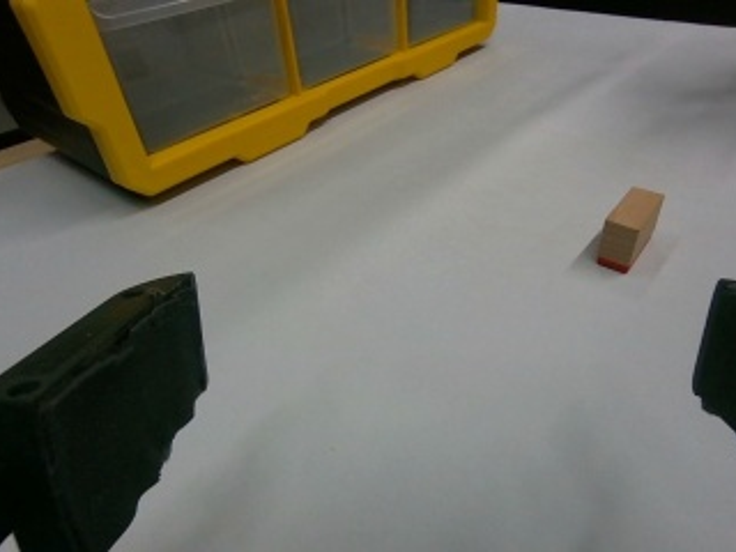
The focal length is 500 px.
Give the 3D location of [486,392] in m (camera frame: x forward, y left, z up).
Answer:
(0.177, -0.043, -0.042)

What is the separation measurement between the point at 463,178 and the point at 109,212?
20.8 cm

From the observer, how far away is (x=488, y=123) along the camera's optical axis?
1.165ft

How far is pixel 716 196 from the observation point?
261mm

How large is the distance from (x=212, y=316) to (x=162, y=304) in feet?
0.482

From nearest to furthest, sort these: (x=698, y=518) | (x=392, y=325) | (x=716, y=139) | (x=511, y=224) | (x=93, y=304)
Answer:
(x=698, y=518) < (x=392, y=325) < (x=93, y=304) < (x=511, y=224) < (x=716, y=139)

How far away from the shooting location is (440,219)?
26.5 centimetres

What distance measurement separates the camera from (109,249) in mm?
270

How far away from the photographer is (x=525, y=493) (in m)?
0.148

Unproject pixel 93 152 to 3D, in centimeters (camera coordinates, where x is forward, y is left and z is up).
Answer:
(29.4, 15.6, 7.0)

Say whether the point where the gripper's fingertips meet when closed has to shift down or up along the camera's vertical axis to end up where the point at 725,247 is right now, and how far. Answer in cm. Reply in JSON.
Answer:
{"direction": "up", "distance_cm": 2.1}

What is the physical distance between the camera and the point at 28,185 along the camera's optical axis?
33.4cm

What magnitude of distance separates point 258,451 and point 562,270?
0.151m

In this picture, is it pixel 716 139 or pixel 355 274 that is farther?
pixel 716 139

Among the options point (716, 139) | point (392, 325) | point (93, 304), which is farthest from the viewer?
point (716, 139)

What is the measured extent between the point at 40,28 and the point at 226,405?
0.187m

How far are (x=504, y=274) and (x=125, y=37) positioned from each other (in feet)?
0.737

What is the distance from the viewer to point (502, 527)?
14.1 cm

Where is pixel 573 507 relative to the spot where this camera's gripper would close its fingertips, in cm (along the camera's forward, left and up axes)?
(3.0, -4.3, -6.1)

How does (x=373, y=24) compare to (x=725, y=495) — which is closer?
(x=725, y=495)

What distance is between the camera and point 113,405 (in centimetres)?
6.8

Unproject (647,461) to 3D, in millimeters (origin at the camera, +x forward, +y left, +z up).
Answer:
(151, -88, -59)

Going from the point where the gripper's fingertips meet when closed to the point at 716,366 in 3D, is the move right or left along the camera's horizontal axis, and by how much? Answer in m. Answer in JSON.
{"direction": "right", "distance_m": 0.044}

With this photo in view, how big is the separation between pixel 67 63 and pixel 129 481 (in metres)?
0.236

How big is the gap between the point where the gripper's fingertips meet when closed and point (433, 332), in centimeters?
9.2

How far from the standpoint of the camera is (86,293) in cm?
24.3

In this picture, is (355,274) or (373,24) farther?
(373,24)
